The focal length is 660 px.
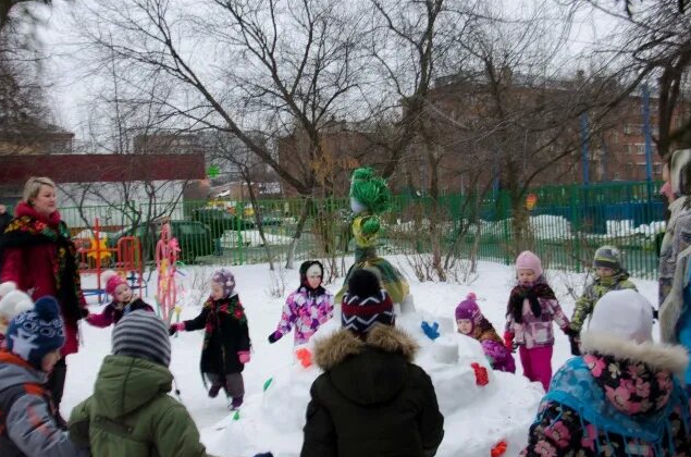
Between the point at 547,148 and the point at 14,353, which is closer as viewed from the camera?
the point at 14,353

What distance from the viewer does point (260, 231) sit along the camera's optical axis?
610 inches

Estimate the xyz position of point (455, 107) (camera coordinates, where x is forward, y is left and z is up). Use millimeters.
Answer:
(11790, -1963, 2166)

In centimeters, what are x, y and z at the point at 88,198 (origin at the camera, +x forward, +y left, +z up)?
(1782, 686, 80)

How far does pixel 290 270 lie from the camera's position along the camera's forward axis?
14959 mm

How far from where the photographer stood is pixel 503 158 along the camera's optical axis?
5476 millimetres

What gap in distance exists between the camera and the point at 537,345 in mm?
5362

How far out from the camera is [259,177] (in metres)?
22.7

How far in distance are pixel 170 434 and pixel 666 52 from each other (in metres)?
3.62

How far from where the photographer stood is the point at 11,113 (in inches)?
524

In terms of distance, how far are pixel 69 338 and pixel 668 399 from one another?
3856 millimetres

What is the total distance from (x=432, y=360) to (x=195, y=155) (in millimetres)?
14465

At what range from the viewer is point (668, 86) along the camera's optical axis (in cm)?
331

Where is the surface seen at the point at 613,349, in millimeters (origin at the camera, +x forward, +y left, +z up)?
(2109, -856, -387)

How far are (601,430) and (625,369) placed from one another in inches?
9.1

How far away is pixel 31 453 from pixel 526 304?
383cm

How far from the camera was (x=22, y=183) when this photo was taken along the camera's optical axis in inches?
737

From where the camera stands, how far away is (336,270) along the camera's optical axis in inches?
513

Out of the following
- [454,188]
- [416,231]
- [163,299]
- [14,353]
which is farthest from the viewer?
[454,188]

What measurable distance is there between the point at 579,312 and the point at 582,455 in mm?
3075

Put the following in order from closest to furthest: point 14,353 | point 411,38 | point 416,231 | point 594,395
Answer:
point 594,395 → point 14,353 → point 416,231 → point 411,38

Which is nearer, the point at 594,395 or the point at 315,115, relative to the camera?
the point at 594,395

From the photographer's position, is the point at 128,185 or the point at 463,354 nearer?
the point at 463,354
